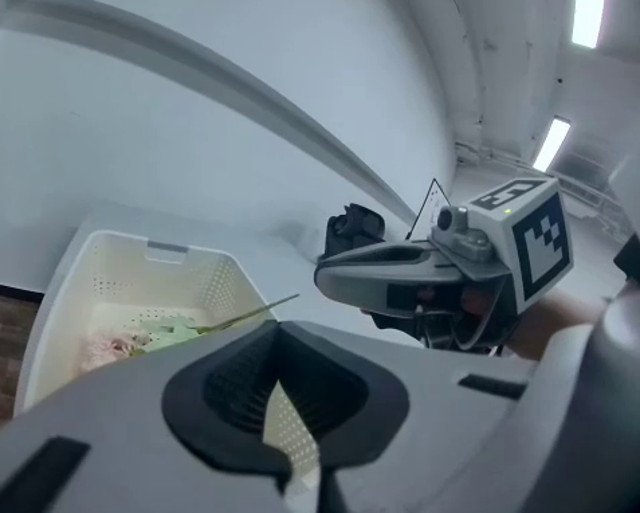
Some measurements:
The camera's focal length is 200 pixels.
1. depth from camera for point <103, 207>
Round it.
47 cm.
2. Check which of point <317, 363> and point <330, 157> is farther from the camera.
Point <330, 157>.
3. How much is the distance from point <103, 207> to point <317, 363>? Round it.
89 cm.
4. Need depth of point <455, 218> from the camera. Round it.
16 cm.
